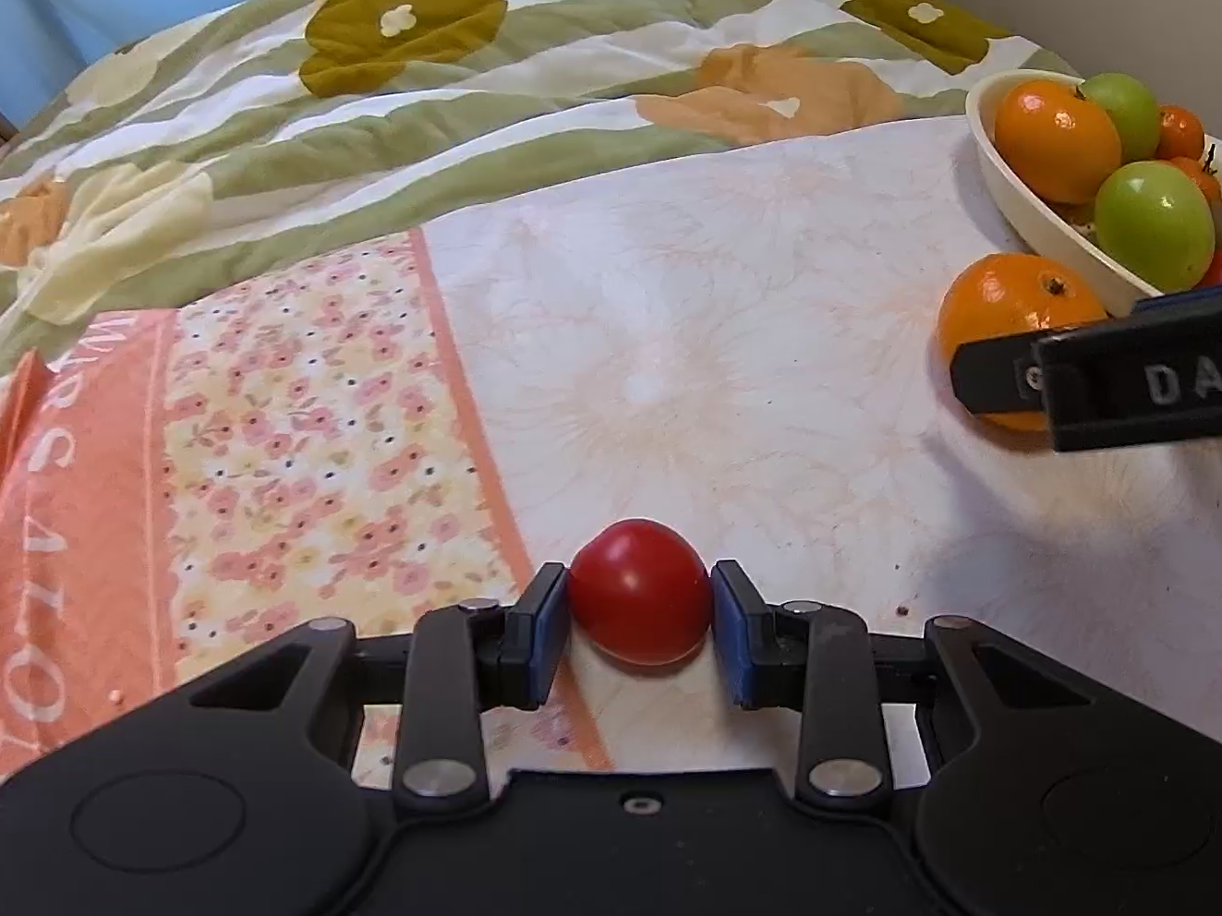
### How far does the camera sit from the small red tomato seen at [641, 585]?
13.8 centimeters

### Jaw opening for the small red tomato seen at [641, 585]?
2.9 centimeters

